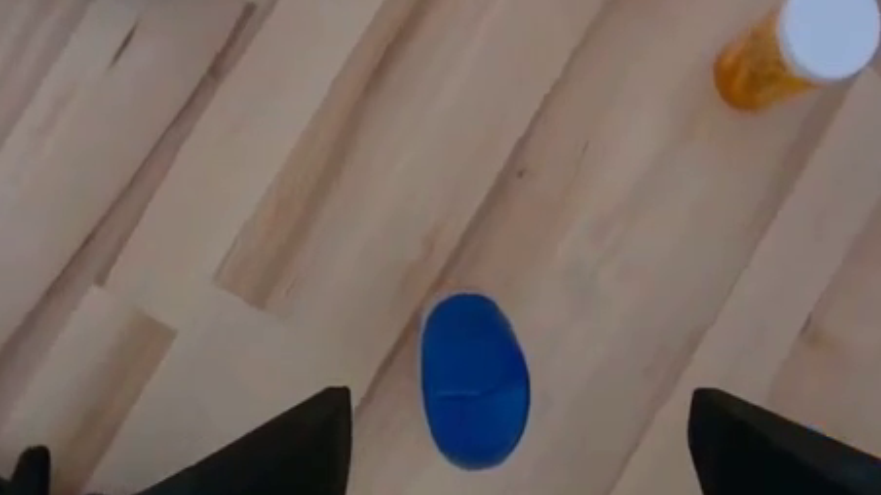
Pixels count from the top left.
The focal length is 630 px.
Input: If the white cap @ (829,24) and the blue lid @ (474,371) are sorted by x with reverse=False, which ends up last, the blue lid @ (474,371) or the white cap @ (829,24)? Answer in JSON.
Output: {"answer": "the white cap"}
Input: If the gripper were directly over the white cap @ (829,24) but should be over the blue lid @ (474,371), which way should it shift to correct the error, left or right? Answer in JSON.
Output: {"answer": "left"}
